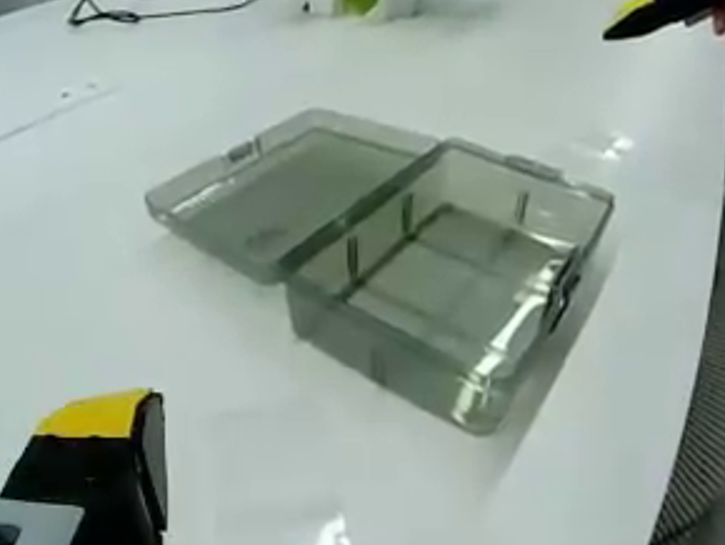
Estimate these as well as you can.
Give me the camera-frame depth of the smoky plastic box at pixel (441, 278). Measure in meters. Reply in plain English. Seen from the camera, the smoky plastic box at pixel (441, 278) lies at a depth of 0.299 meters.
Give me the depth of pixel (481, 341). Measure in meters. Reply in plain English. Seen from the camera, pixel (481, 341) lies at a depth of 0.263 meters.
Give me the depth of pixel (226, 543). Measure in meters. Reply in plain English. Seen from the camera, pixel (226, 543) lies at a depth of 0.185 meters.
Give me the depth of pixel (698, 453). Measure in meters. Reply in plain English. Seen from the camera, pixel (698, 453) lies at a depth of 0.209 meters.
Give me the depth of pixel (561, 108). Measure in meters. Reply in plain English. Seen from the camera, pixel (561, 108) lies at a depth of 0.487 meters.
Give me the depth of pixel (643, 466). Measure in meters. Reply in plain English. Seen from the camera, pixel (643, 466) lies at a depth of 0.202 meters.
